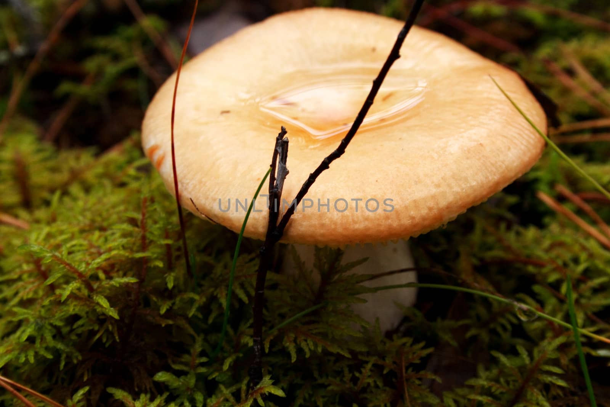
The segment joining the dark twig at 268,252 and the white mushroom stem at 374,266 has a length of 4.0 centimetres.
The white mushroom stem appears at a camera distance of 14.3 centimetres.
The dark twig at 268,252 appears at a camera distance of 11.0 centimetres.
In the real scene, the green grass blade at 233,266 and point 220,63 are separated by 5.8 centimetres, point to point.
The z-distance from the camera to the green grass blade at 233,266 is 11.5 centimetres.
Measured from the camera, point 0,226 is 17.2 centimetres away.
